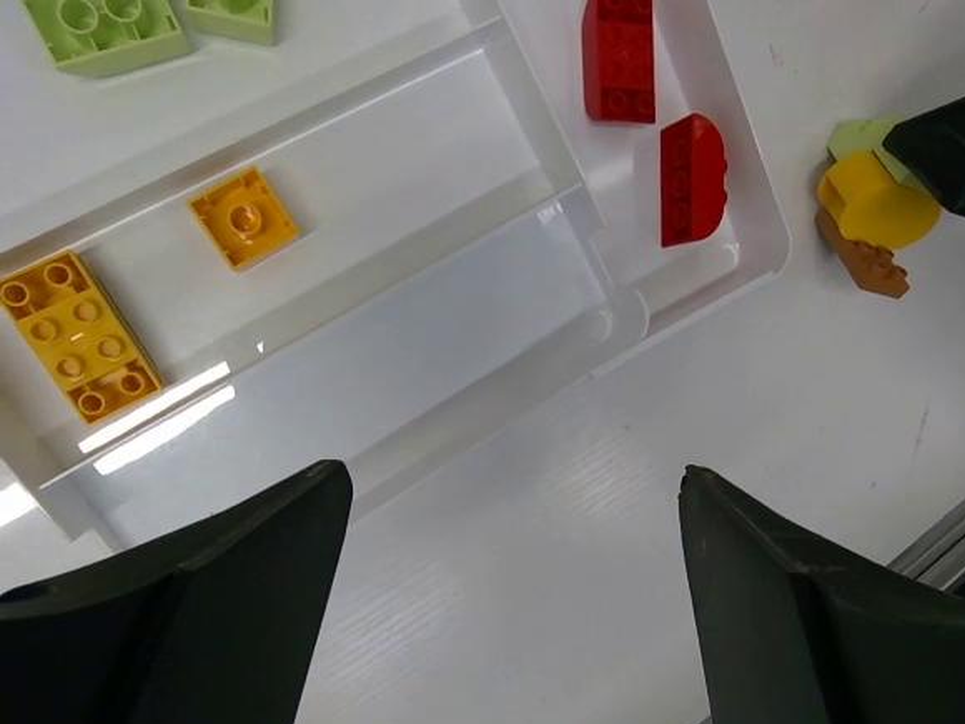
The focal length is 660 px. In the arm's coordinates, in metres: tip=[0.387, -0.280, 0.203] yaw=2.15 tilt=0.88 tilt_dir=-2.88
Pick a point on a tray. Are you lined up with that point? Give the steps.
Tray: at (466, 283)
Where the gripper would land if it went straight down: (389, 415)
Offset right in the image: about 0.038 m
Offset up in the image: about 0.065 m
Image right, in the arm's axes = (cos(yaw), sin(yaw)) = (cos(2.15), sin(2.15)) = (-0.547, 0.837)
Image up, in the arm's axes = (-sin(yaw), cos(yaw)) = (-0.837, -0.547)
Move = offset right * image right + offset up * image up = 0.038 * (-0.547, 0.837) + 0.065 * (-0.837, -0.547) = (-0.075, -0.004) m
New position = tip + move = (0.387, -0.280) + (-0.075, -0.004) = (0.312, -0.284) m
Distance to move = sqrt((-0.075)^2 + (-0.004)^2) = 0.075 m
Lined up (within 0.02 m)? 0.075 >= 0.02, so no
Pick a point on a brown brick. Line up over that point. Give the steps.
Brown brick: at (866, 263)
Where the gripper would land if it went straight down: (389, 415)
Offset right in the image: about 0.264 m
Offset up in the image: about 0.084 m
Image right, in the arm's axes = (cos(yaw), sin(yaw)) = (cos(2.15), sin(2.15)) = (-0.547, 0.837)
Image up, in the arm's axes = (-sin(yaw), cos(yaw)) = (-0.837, -0.547)
Move = offset right * image right + offset up * image up = 0.264 * (-0.547, 0.837) + 0.084 * (-0.837, -0.547) = (-0.215, 0.175) m
New position = tip + move = (0.387, -0.280) + (-0.215, 0.175) = (0.172, -0.105) m
Distance to move = sqrt((-0.215)^2 + 0.175^2) = 0.277 m
Lined up before moving (within 0.02 m)? 0.277 >= 0.02, so no
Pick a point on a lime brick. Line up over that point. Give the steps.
Lime brick: at (857, 133)
Where the gripper would land if it went straight down: (389, 415)
Offset right in the image: about 0.265 m
Offset up in the image: about 0.161 m
Image right, in the arm's axes = (cos(yaw), sin(yaw)) = (cos(2.15), sin(2.15)) = (-0.547, 0.837)
Image up, in the arm's axes = (-sin(yaw), cos(yaw)) = (-0.837, -0.547)
Move = offset right * image right + offset up * image up = 0.265 * (-0.547, 0.837) + 0.161 * (-0.837, -0.547) = (-0.280, 0.134) m
New position = tip + move = (0.387, -0.280) + (-0.280, 0.134) = (0.107, -0.146) m
Distance to move = sqrt((-0.280)^2 + 0.134^2) = 0.310 m
Lined up before moving (within 0.02 m)? 0.310 >= 0.02, so no
